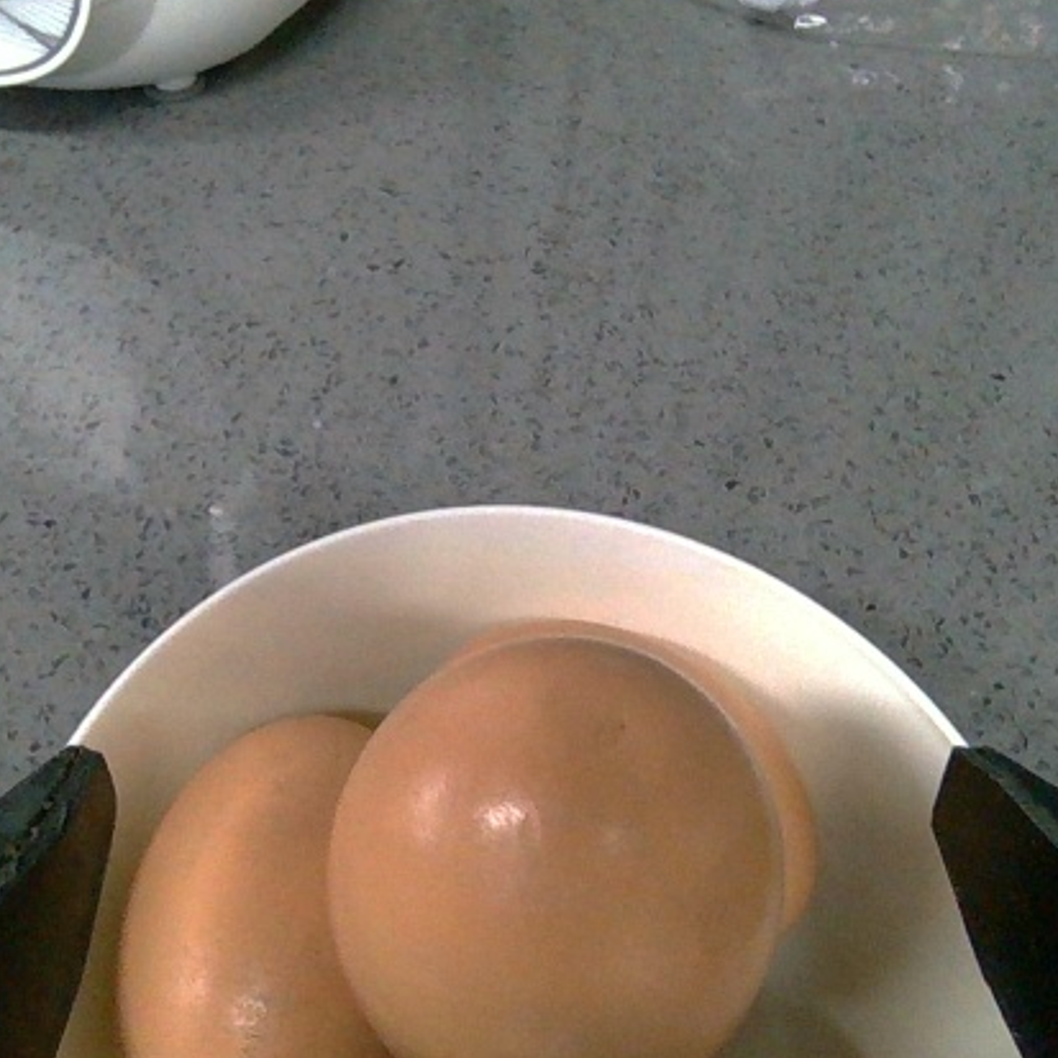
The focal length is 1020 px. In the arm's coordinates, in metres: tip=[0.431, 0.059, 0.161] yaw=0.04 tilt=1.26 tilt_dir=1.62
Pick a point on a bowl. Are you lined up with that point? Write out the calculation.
Bowl: pixel (874, 1033)
Going straight down, the gripper lands at: (499, 776)
Offset right in the picture ≈ 0.047 m
Offset up in the picture ≈ -0.011 m
Picture right, in the arm's axes = (cos(yaw), sin(yaw)) = (cos(0.04), sin(0.04)) = (0.999, 0.040)
Picture up, in the arm's axes = (-sin(yaw), cos(yaw)) = (-0.040, 0.999)
Move = offset right × picture right + offset up × picture up = 0.047 × (0.999, 0.040) + (-0.011) × (-0.040, 0.999) = (0.047, -0.009) m
Target = tip + move = (0.431, 0.059) + (0.047, -0.009) = (0.478, 0.050) m
Length of the move = √(0.047² + (-0.009)²) = 0.048 m
Lined up (within 0.02 m)? 0.048 ≥ 0.02, so no
